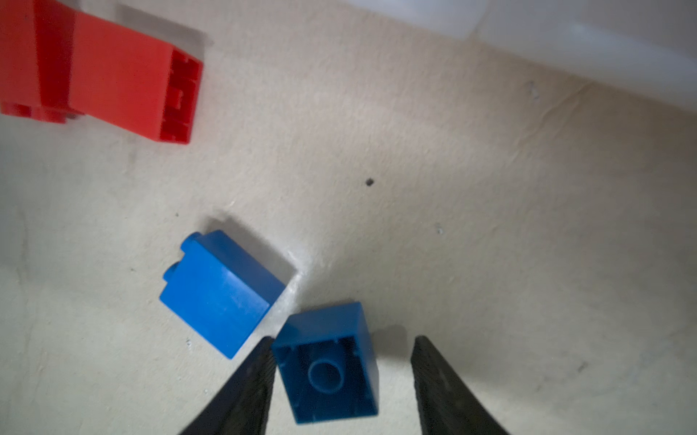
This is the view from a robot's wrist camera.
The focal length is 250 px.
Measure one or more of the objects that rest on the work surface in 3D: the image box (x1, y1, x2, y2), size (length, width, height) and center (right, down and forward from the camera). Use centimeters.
red toy brick: [69, 14, 203, 144], [3.9, 3.1, 1.5], [-7.9, -4.8, 9.2] cm

